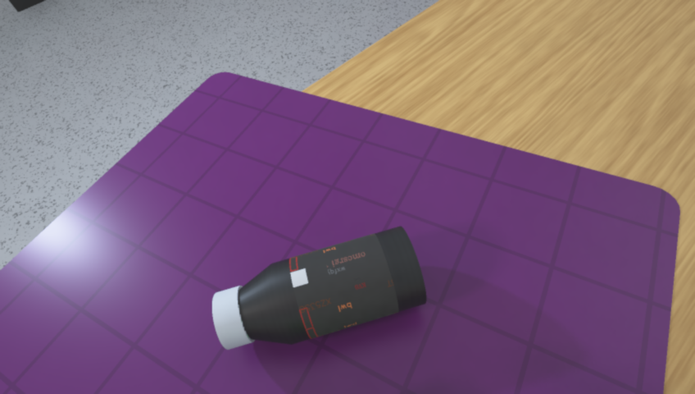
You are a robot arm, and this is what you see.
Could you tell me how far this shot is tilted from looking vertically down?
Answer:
37 degrees
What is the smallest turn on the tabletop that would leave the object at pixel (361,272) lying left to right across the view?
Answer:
15 degrees
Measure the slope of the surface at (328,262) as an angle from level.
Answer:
11 degrees
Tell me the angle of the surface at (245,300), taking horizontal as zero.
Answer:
23 degrees
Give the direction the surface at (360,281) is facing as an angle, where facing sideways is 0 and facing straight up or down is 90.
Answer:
63 degrees
